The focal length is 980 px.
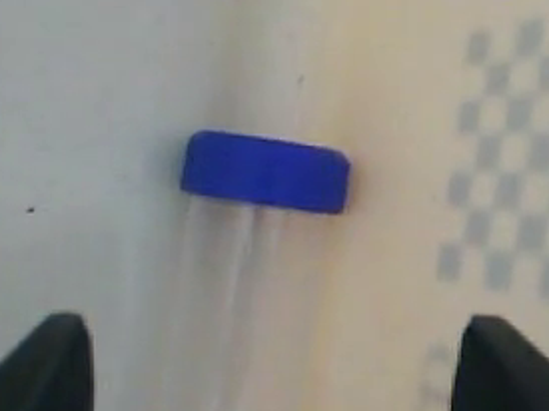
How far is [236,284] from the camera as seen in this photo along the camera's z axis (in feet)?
0.693

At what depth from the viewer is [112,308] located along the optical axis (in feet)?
0.662

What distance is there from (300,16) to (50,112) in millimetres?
57

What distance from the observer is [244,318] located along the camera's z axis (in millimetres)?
212

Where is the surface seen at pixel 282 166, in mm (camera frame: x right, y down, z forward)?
(2, -8, 191)

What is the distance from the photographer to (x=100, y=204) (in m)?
0.200

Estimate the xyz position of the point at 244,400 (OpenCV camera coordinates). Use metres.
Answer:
(-0.006, 0.041, 0.213)

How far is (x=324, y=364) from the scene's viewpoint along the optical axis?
202 millimetres

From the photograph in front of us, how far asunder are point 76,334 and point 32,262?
8.9 cm

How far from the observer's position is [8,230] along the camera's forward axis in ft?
0.636

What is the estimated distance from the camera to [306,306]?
218 mm

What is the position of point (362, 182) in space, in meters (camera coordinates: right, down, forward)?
(0.017, -0.005, 0.192)

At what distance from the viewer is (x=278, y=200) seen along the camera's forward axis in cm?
19.2

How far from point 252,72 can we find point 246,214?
1.20 inches

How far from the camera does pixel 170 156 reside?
0.205m

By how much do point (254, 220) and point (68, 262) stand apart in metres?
0.040

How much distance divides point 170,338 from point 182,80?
0.176 ft

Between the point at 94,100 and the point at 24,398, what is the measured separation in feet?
0.368
